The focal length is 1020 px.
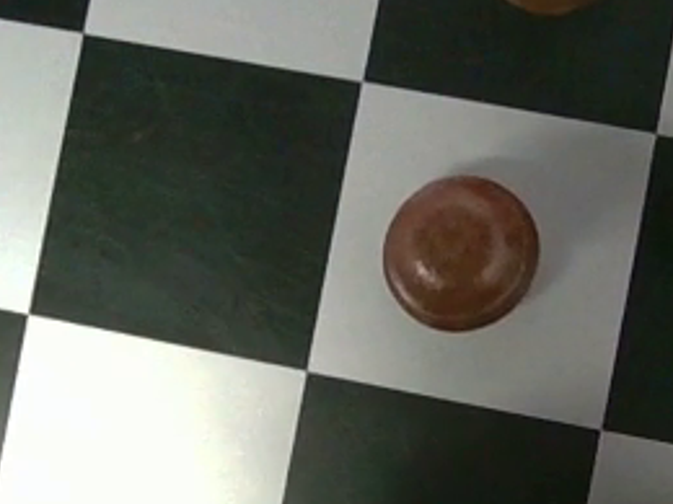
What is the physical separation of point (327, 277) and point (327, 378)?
0.43 inches

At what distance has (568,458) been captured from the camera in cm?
10.5

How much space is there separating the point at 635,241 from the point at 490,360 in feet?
0.065

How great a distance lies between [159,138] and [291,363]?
29 millimetres

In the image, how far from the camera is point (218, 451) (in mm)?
111

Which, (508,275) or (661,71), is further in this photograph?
(661,71)

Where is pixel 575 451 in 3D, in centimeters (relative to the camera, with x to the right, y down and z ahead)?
(2.5, 2.1, 10.5)

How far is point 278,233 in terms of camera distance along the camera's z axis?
0.110m

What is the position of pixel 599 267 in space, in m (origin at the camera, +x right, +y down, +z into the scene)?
(0.028, 0.002, 0.106)

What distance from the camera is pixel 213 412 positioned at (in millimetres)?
111

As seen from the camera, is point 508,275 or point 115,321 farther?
point 115,321

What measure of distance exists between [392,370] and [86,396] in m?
0.034

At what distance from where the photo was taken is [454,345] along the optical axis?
4.23 inches

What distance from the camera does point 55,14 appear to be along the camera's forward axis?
0.115 meters

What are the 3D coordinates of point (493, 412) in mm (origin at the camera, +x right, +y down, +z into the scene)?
(17, 17, 107)

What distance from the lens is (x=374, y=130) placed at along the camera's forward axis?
0.359 feet

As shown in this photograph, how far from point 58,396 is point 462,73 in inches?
2.22

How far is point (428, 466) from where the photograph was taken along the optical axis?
0.352 feet

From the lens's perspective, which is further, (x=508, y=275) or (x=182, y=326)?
(x=182, y=326)

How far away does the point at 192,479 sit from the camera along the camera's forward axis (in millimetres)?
111
